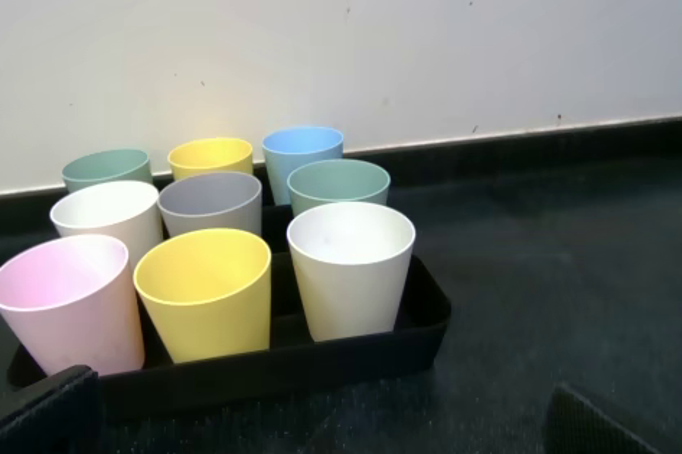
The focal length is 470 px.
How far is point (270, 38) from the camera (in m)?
0.435
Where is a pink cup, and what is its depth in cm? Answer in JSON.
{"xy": [59, 288], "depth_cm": 28.2}
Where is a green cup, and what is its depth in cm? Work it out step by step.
Pixel: (342, 179)
Edges: (288, 190), (390, 177)
Size in the image = √((390 - 288)² + (190 - 177)²) = 103 px
True size ≈ 7.5 cm
Distance = focal length · true size / size in the image = 470 · 7.5 / 103 = 34.2 cm
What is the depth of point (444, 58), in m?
0.472
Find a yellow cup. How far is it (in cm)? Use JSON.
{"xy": [201, 278], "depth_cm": 28.7}
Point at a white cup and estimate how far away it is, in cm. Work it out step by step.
Pixel: (352, 237)
Edges: (346, 202), (365, 334)
Size in the image = √((365 - 346)² + (334 - 202)²) = 133 px
True size ≈ 8.5 cm
Distance = focal length · true size / size in the image = 470 · 8.5 / 133 = 30.0 cm
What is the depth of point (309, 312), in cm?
29.0
